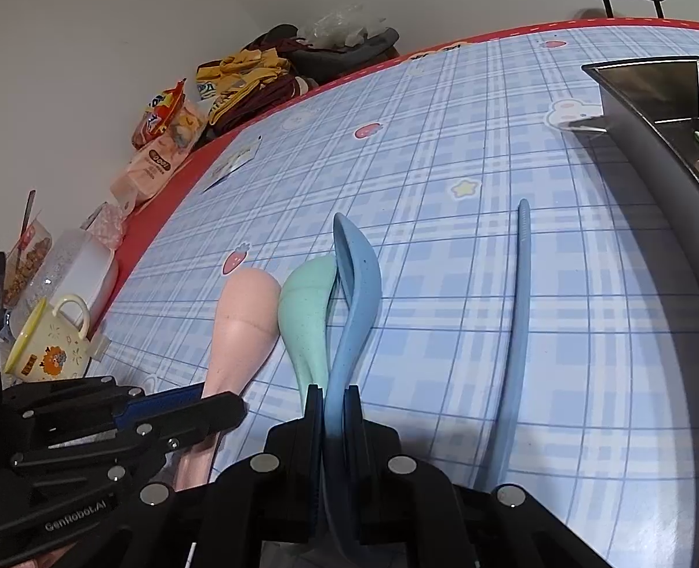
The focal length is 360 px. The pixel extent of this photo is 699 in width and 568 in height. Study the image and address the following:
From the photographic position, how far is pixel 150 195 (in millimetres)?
627

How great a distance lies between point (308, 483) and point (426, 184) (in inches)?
6.99

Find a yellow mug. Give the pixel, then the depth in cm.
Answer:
[49, 347], 26.2 cm

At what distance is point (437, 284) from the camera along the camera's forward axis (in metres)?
0.15

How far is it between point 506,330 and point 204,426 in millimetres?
131

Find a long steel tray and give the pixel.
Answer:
[681, 190]

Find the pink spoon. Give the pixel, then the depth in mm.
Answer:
[240, 330], 166 mm

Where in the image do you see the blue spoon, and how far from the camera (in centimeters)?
(355, 301), 14.1 centimeters

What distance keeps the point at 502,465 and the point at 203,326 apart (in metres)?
0.20

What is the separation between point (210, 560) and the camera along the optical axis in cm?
4.4

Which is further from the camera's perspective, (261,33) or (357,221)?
(261,33)

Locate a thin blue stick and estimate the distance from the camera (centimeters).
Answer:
(516, 335), 12.1 centimeters

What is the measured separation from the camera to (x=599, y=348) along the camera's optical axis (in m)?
0.10

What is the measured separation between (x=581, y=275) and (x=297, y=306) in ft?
0.41

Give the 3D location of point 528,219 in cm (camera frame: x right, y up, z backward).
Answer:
(8.3, 3.0, -14.8)

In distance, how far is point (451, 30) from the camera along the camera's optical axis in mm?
882

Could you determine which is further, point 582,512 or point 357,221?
point 357,221

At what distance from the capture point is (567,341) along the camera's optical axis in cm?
10.8

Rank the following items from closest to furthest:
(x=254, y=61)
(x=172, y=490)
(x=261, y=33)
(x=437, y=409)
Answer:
(x=172, y=490) < (x=437, y=409) < (x=254, y=61) < (x=261, y=33)

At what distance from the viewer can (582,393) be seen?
0.10 meters

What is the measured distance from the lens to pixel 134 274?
39.6 centimetres

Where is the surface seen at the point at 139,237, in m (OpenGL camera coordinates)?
(-0.330, 0.078, -0.492)
